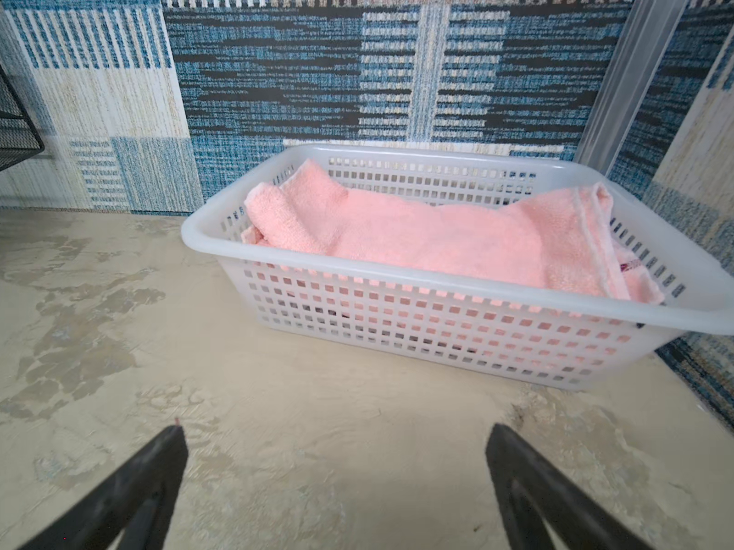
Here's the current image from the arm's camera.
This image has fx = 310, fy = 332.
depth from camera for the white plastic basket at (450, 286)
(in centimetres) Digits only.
17.9
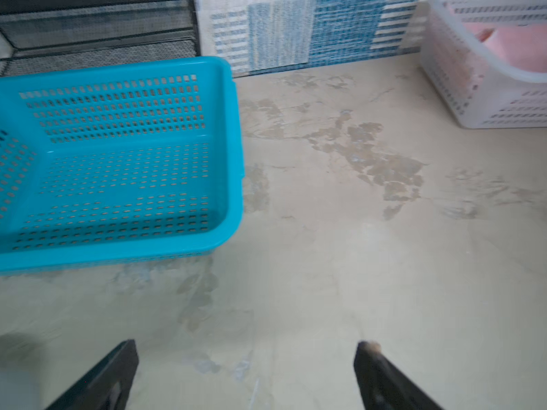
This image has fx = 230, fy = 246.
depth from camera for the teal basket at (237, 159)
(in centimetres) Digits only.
21.4
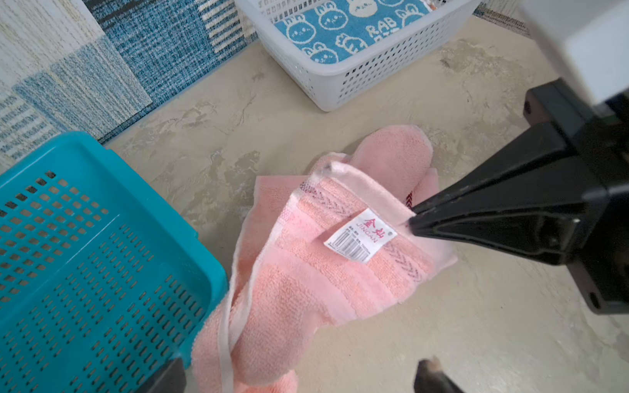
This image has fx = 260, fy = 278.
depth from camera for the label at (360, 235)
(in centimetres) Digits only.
17.6
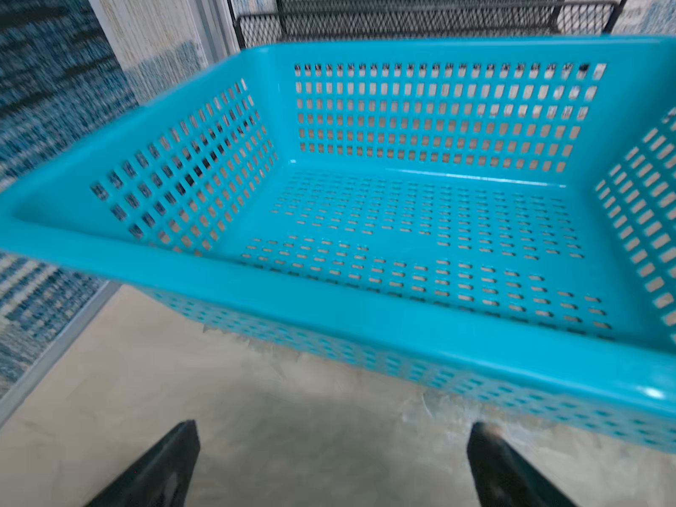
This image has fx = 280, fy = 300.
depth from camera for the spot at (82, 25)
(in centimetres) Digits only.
24.5
